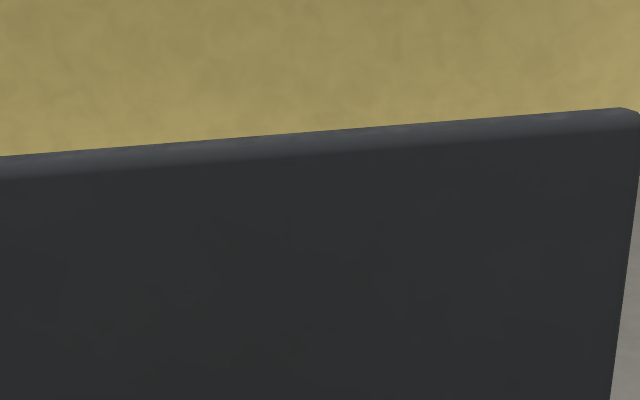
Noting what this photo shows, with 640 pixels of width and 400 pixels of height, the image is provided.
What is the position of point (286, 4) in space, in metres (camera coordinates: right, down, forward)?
(-0.356, -2.075, 6.003)

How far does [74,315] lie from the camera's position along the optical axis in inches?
27.95

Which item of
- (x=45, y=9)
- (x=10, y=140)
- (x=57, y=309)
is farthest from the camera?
(x=10, y=140)

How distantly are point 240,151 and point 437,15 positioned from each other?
5985 millimetres

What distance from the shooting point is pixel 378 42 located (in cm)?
620.1

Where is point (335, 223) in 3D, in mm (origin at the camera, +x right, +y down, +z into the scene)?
(19, 29, 693)

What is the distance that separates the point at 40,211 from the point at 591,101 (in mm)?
6981

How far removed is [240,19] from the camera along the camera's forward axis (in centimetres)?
602.1

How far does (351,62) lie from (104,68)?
8.778ft

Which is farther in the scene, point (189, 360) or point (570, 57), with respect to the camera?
point (570, 57)

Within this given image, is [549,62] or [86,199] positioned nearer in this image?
[86,199]

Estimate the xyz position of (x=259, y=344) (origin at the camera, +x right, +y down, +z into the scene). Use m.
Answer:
(-0.079, 0.190, 0.743)

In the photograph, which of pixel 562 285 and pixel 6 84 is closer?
pixel 562 285

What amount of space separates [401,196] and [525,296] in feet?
0.738

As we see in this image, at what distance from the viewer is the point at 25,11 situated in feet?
19.185

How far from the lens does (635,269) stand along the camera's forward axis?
3527mm

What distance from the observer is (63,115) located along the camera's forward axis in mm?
6225

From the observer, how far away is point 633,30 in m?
6.353

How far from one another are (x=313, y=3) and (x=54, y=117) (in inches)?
121.87

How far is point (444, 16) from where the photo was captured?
6.158 meters

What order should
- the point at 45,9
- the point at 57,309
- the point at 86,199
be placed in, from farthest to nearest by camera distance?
the point at 45,9 > the point at 57,309 > the point at 86,199

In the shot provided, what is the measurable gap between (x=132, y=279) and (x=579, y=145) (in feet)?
1.866

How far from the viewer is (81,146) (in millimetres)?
6353
